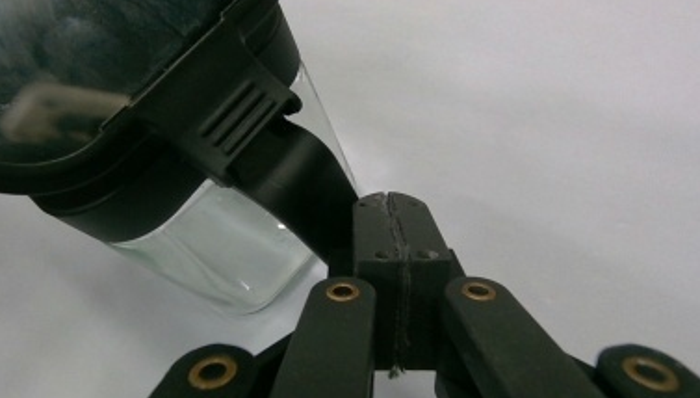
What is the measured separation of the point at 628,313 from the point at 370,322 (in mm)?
101

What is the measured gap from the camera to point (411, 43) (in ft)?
0.69

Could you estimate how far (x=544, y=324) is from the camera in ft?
0.41

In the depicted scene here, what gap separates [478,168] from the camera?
16.0 cm

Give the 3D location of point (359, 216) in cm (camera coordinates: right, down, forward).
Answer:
(0.2, 0.4, 8.9)

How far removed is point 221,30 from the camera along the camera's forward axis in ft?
0.27

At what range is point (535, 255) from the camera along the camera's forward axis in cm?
13.6

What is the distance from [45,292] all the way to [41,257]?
2.2 cm

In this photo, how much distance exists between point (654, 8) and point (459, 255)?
0.488 ft

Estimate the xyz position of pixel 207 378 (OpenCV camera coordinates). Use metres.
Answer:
(-0.020, 0.025, 0.055)

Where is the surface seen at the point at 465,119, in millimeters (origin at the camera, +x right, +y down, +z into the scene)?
(50, -34, 174)

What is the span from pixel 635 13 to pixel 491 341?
19.5 centimetres

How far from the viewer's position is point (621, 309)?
12.1cm

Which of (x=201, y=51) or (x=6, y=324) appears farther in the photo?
(x=6, y=324)

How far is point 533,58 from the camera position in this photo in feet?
0.60

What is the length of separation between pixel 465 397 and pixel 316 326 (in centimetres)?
2.8

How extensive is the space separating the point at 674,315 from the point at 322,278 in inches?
4.42

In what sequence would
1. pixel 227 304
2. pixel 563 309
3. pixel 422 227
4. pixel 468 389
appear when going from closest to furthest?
pixel 468 389 → pixel 422 227 → pixel 563 309 → pixel 227 304

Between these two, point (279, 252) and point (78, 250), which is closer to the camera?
point (279, 252)

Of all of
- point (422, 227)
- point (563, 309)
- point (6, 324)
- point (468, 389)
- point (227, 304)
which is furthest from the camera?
point (6, 324)

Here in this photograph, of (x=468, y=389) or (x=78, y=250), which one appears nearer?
(x=468, y=389)

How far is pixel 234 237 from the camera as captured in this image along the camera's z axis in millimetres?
172

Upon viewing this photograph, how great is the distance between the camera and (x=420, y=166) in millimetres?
168
